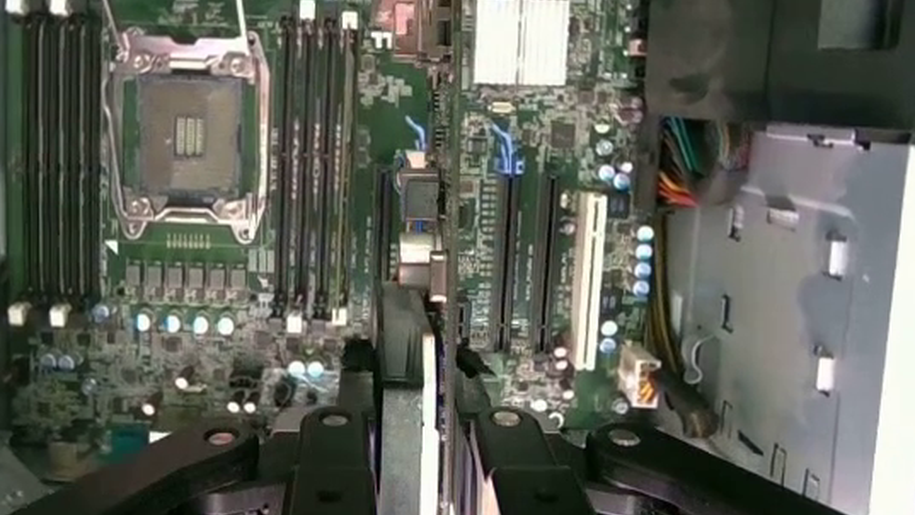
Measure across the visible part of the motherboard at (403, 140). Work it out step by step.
Physical size ≈ 30.7 cm
Opposite edges: (10, 144), (635, 138)
Apparent size = √((635 − 10)² + (144 − 138)²) = 625 px
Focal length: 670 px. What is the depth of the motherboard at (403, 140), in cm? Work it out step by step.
Distance from the camera = focal length × physical size ÷ apparent size = 670 × 30.7 ÷ 625 = 32.9 cm
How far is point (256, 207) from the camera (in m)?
0.330
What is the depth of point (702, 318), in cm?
29.8
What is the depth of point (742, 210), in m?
0.271
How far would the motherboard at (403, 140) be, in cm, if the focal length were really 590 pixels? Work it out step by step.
Distance from the camera = focal length × physical size ÷ apparent size = 590 × 30.7 ÷ 625 = 29.0 cm
